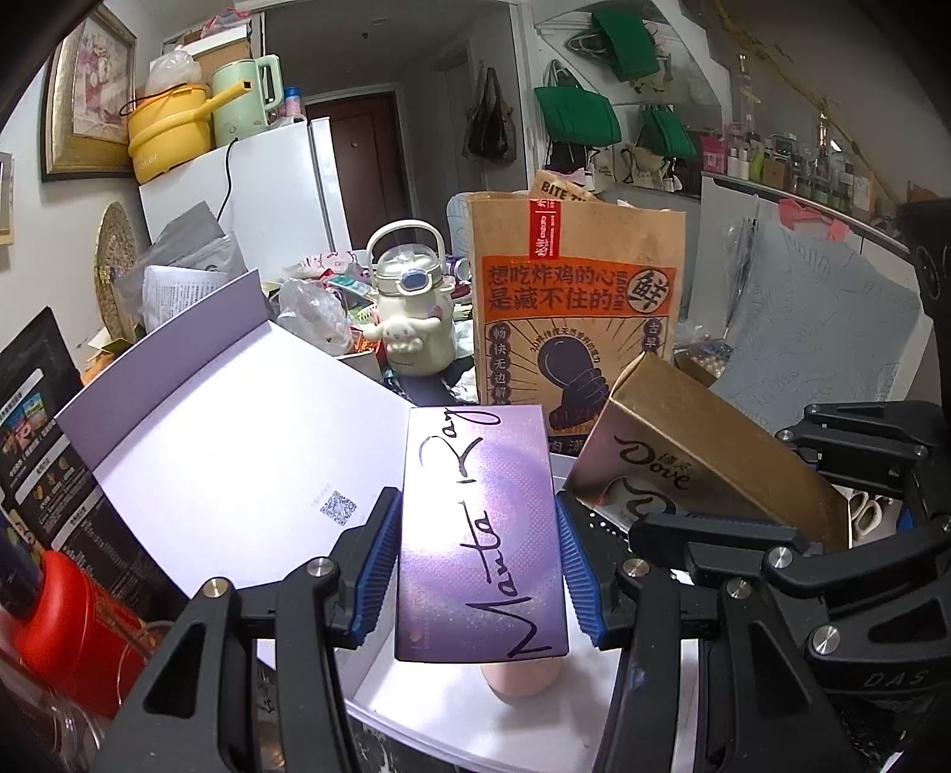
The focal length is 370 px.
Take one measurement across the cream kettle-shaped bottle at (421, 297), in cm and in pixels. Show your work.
Physical size ≈ 8.8 cm
Opposite edges: (377, 298), (450, 297)
Size in the image = sqrt((450 - 377)^2 + (298 - 297)^2) = 73 px
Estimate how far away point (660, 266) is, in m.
0.210
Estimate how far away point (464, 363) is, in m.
0.497
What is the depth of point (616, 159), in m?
1.718
